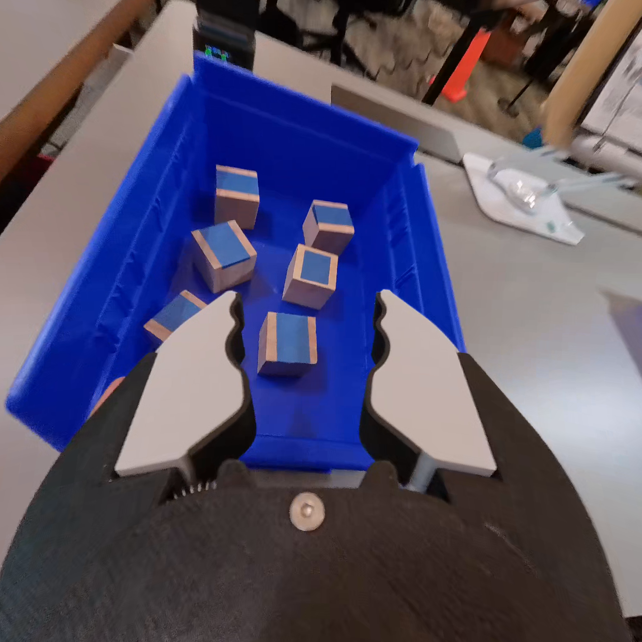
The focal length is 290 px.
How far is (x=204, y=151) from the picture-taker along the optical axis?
0.275m

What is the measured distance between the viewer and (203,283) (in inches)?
9.85

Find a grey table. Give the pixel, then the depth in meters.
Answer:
(526, 343), 0.369 meters

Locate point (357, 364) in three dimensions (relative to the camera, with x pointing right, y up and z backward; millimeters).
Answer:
(33, -40, -271)

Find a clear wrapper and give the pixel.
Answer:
[519,194]

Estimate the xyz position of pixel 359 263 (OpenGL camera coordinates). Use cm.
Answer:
(4.3, 6.6, -32.6)

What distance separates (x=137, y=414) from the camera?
0.231ft

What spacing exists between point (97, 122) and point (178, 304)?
251 mm

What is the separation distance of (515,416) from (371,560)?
2.00 inches

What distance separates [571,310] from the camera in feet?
1.426

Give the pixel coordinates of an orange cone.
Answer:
(463,71)

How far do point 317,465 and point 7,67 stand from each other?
1.395 ft

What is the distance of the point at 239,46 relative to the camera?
1.149 ft

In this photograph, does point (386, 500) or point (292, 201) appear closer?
point (386, 500)

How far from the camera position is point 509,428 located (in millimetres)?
71

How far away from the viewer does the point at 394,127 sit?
49.8 centimetres

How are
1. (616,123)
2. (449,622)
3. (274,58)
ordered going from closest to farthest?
(449,622), (616,123), (274,58)

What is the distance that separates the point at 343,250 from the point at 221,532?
0.943 ft

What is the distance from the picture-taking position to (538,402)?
0.332 m

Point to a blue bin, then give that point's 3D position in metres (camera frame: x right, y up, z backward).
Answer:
(109, 287), at (-0.111, 0.018, -0.147)

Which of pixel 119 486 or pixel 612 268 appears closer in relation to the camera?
pixel 119 486
